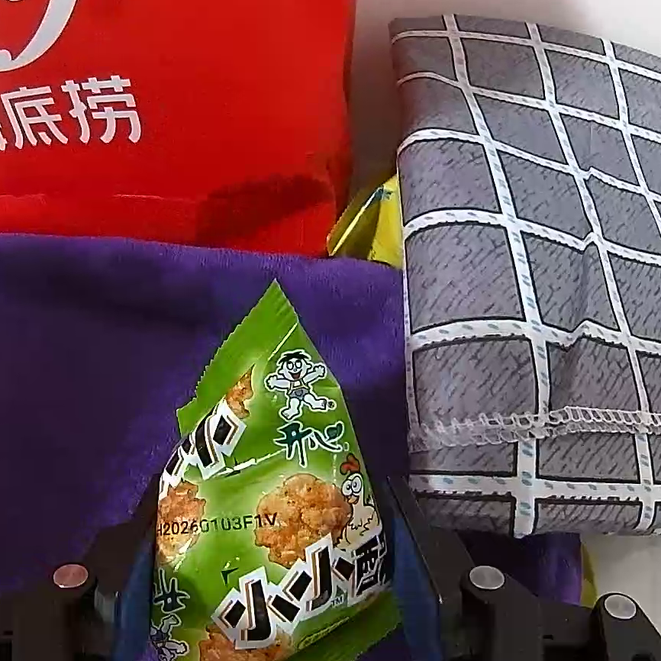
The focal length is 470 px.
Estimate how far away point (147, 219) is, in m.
0.176
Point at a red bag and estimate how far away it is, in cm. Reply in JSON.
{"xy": [76, 41], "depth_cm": 11.1}
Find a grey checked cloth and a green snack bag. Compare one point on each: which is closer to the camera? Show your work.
Grey checked cloth: at (636, 340), depth: about 11.9 cm
Green snack bag: at (271, 595), depth: about 8.3 cm
Depths: 8.3 < 11.9
Closer: green snack bag
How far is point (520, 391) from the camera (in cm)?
11.2
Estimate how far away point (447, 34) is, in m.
0.173
